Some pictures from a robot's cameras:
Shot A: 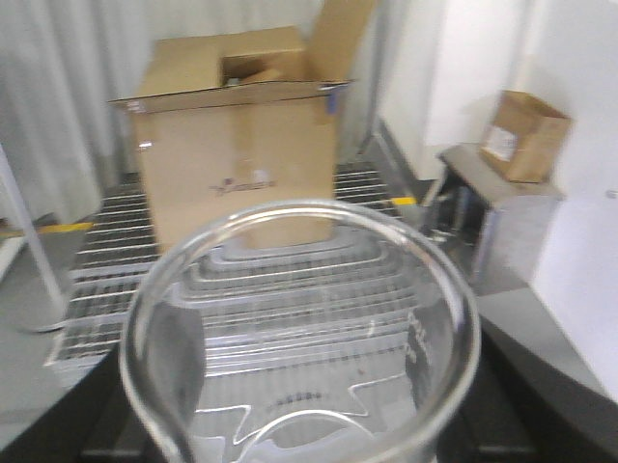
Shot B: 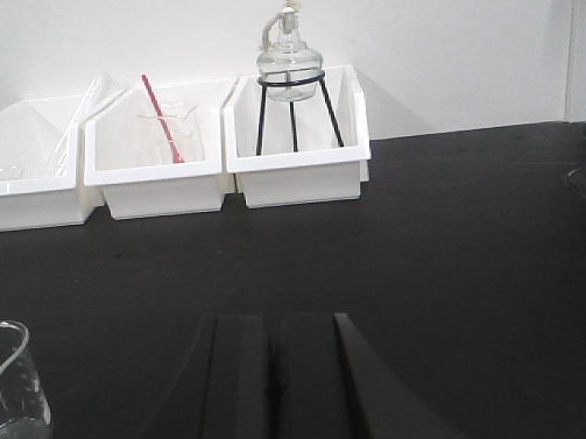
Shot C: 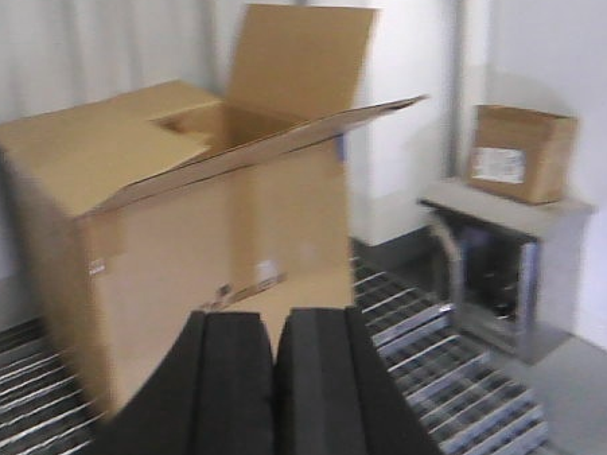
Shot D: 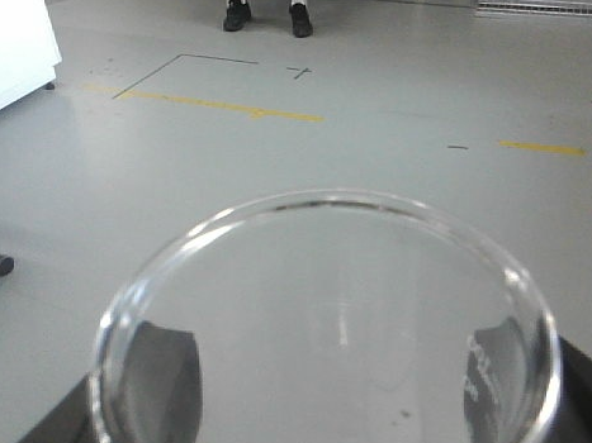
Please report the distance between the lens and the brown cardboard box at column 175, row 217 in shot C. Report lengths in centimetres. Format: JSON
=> {"value_cm": 103}
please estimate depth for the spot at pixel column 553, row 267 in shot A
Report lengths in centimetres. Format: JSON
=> {"value_cm": 145}
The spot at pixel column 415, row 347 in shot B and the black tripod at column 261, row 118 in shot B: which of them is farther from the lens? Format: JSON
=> {"value": "black tripod at column 261, row 118 in shot B"}
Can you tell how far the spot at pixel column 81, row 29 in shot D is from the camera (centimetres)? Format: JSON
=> {"value_cm": 348}
